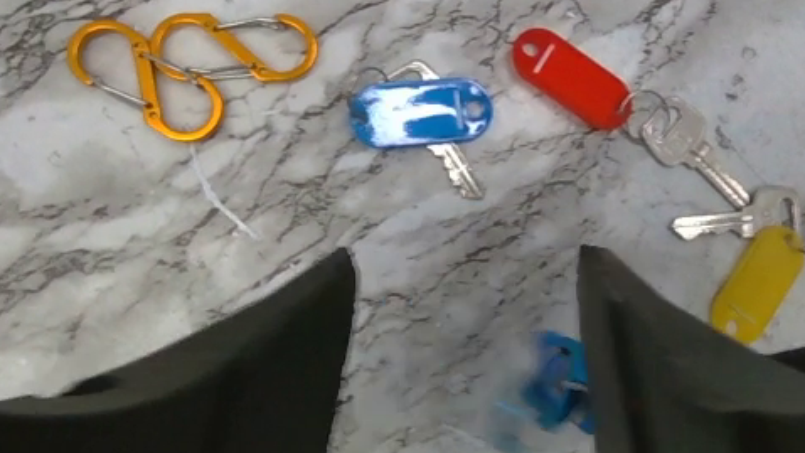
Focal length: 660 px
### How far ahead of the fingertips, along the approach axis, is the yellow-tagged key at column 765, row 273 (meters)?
0.048

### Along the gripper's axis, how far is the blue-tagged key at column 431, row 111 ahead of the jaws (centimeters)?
7.9

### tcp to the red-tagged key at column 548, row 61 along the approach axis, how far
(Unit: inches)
4.0

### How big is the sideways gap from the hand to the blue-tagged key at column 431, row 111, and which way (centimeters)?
1.5 left

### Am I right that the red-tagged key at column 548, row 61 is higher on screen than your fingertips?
yes

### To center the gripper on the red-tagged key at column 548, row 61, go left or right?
right

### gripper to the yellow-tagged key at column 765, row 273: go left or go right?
right

